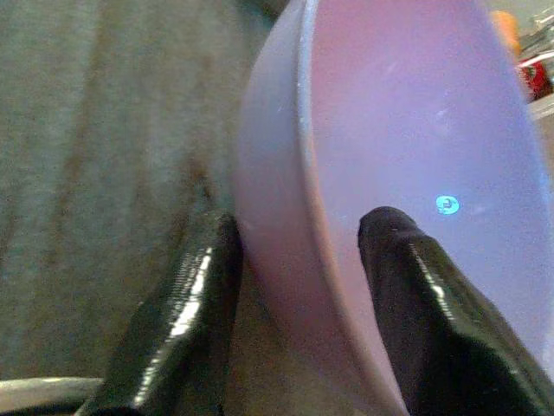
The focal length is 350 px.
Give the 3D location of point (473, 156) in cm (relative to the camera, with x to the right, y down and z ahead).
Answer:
(10.8, -2.5, 19.1)

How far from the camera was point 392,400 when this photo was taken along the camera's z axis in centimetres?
7.3

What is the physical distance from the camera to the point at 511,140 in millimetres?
191

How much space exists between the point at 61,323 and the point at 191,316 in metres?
0.04

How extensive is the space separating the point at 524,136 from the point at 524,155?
11 millimetres

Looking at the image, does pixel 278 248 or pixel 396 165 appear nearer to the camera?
pixel 278 248

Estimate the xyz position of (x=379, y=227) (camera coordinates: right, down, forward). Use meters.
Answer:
(0.026, 0.006, 0.087)

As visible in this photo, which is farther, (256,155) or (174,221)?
(174,221)

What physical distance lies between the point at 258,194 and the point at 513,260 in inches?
6.36

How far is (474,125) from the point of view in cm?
19.3

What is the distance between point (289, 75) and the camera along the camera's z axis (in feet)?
0.26

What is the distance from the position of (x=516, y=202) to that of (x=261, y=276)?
16.3 cm

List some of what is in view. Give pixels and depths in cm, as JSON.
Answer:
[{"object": "bowl wall", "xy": [278, 216], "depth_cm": 7.6}]

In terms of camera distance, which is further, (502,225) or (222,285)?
(502,225)

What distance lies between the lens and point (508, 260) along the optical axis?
17.9 centimetres

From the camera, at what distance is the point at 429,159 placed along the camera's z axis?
19.0 cm

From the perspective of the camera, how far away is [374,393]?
7.3 centimetres

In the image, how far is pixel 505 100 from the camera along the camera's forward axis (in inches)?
7.64
